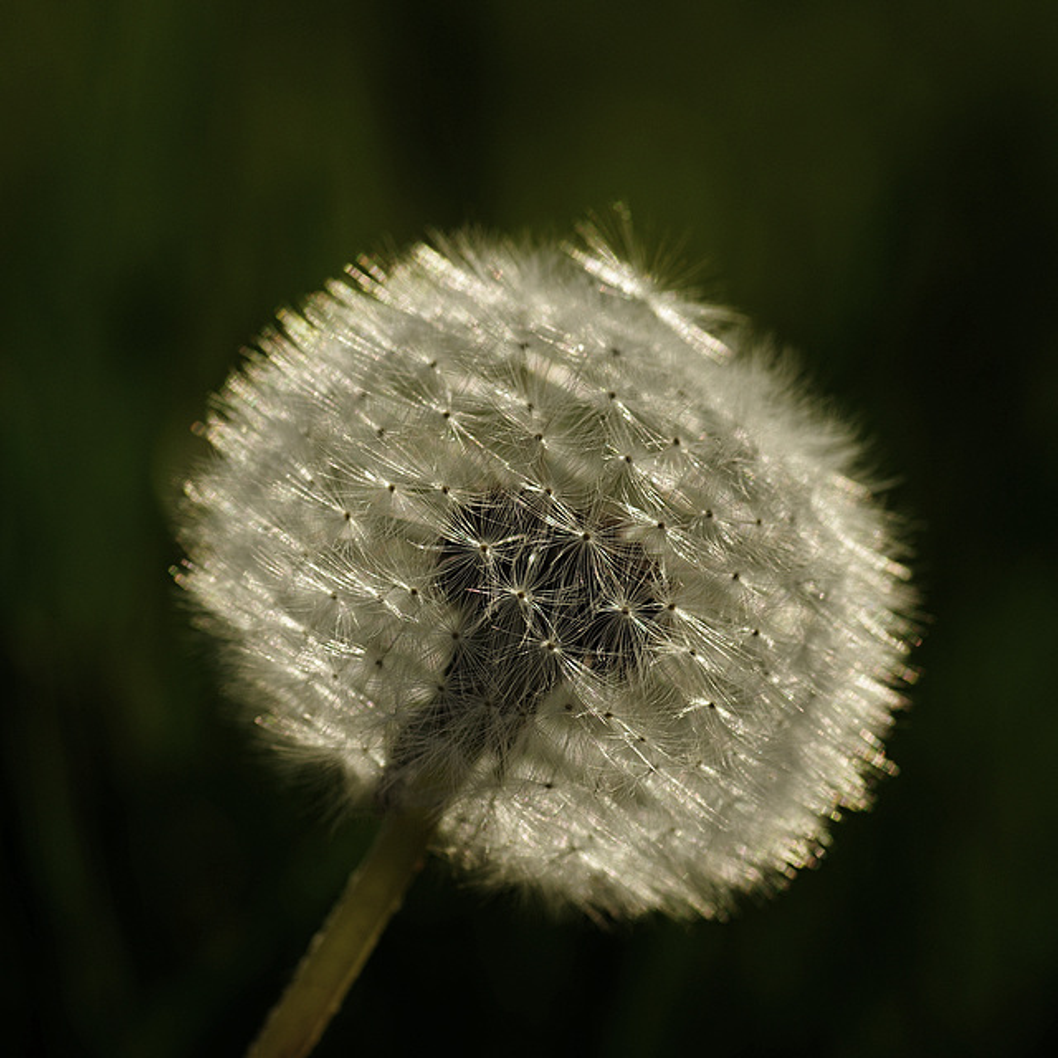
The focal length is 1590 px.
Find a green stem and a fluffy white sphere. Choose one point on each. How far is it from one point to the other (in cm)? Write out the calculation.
Green stem: at (346, 939), depth ≈ 9.2 cm
Fluffy white sphere: at (552, 576), depth ≈ 9.0 cm
Difference across the image ≈ 2.4 cm
Depth difference = 9.2 - 9.0 = 0.2 cm
Total distance = √(difference across the image² + depth difference²) = √(2.4² + 0.2²) = 2.4 cm
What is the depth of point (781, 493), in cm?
9.7
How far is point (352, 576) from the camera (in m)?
0.092
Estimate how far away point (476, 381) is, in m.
0.095
